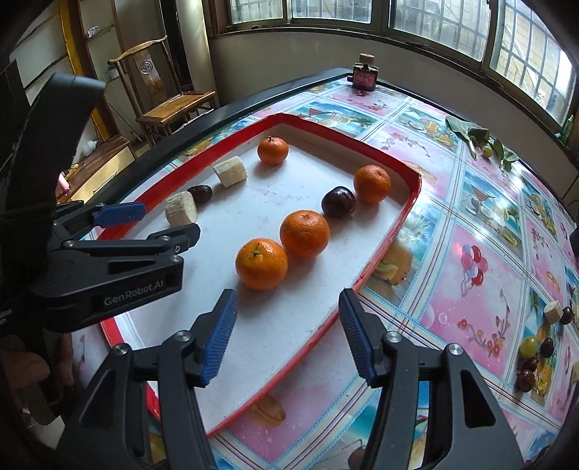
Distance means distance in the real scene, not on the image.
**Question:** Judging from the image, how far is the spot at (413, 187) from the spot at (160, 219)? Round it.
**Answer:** 27 cm.

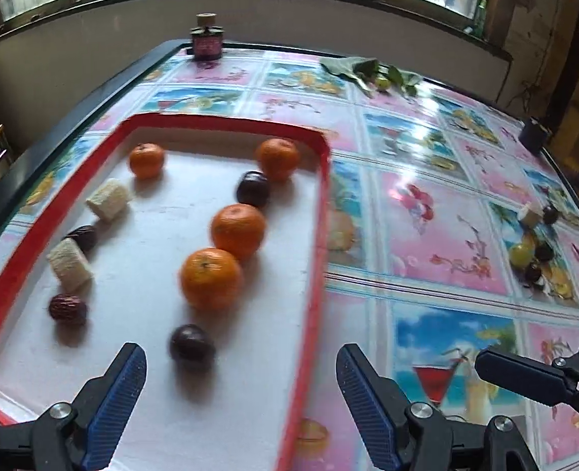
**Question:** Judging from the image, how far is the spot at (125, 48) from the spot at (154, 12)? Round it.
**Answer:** 23 cm.

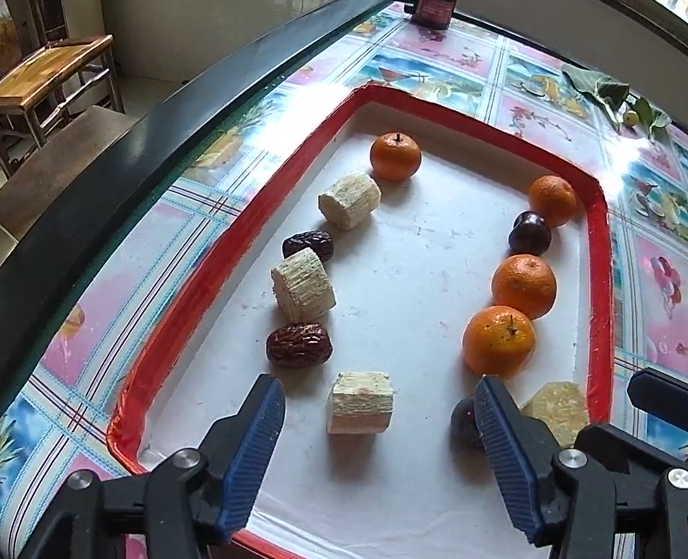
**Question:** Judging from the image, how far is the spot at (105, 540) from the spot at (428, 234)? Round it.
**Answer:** 22 cm.

